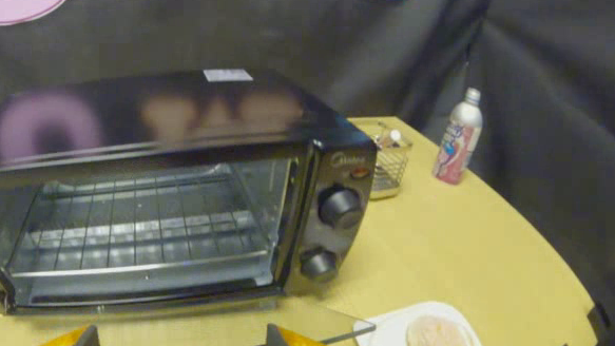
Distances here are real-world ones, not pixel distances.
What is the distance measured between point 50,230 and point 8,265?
0.250 ft

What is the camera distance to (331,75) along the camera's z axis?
0.754m

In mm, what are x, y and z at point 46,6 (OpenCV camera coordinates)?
(-434, -378, 432)

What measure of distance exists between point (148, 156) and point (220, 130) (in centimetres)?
5.2

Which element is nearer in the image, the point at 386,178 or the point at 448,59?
the point at 386,178

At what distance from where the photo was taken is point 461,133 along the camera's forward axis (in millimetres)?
557

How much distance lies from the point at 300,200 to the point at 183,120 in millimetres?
100

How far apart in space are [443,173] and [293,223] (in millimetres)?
440

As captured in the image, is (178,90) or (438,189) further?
(438,189)

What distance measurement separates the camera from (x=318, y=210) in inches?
9.63

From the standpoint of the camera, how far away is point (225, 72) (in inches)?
13.98

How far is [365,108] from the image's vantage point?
0.842 meters

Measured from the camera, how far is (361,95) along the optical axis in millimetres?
817

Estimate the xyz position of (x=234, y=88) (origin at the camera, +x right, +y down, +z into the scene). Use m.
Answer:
(-0.061, -0.088, 0.297)

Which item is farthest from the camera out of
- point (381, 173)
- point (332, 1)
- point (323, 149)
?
point (332, 1)

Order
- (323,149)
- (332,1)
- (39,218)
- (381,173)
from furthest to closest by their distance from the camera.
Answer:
1. (332,1)
2. (381,173)
3. (39,218)
4. (323,149)

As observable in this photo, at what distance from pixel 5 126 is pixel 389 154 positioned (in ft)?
1.554

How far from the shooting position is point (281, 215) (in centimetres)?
25.7

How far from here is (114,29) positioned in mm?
515

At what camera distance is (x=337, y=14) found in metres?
0.671

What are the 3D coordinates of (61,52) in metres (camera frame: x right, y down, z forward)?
(-0.435, -0.282, 0.495)

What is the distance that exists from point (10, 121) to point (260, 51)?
53.4 centimetres

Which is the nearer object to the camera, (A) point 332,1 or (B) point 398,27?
(A) point 332,1
